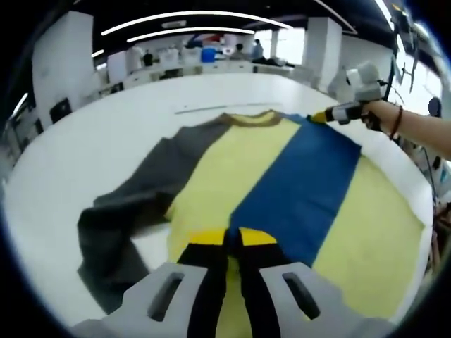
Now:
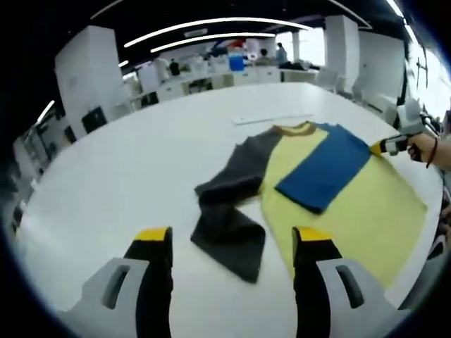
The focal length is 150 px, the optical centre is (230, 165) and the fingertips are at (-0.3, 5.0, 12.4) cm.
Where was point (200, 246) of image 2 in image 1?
[89, 286]
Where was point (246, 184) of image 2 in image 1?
[144, 203]
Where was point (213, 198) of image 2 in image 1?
[96, 223]
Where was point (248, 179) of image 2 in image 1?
[149, 195]
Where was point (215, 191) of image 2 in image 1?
[98, 212]
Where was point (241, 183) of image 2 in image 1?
[137, 201]
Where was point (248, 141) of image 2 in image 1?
[180, 133]
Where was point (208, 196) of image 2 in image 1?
[89, 219]
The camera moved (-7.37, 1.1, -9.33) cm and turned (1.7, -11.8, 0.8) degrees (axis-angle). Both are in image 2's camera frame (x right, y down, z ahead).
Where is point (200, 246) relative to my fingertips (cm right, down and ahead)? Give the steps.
In image 1: (89, 286)
Lens distortion: too large to triangulate
Estimated depth ≈ 16.5 cm
Right of the camera ≈ -3.8 cm
Down from the camera ≈ 10.1 cm
From the fingertips = (right, down, depth) − fingertips = (-3.8, 10.1, 16.5) − (-0.3, 5.0, 12.4) = (-3.5, 5.1, 4.1) cm
Would the fingertips close on that exact spot? no
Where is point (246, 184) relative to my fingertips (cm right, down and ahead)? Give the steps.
In image 1: (144, 203)
Lens distortion: too large to triangulate
Estimated depth ≈ 21.7 cm
Right of the camera = (x − centre x) × depth / focal length = (246 − 230) × 21.7 / 150 = 2.3 cm
Down from the camera = (y − centre y) × depth / focal length = (184 − 165) × 21.7 / 150 = 2.7 cm
From the fingertips = (right, down, depth) − fingertips = (2.3, 2.7, 21.7) − (-0.3, 5.0, 12.4) = (2.6, -2.3, 9.3) cm
Would the fingertips close on that exact spot? no
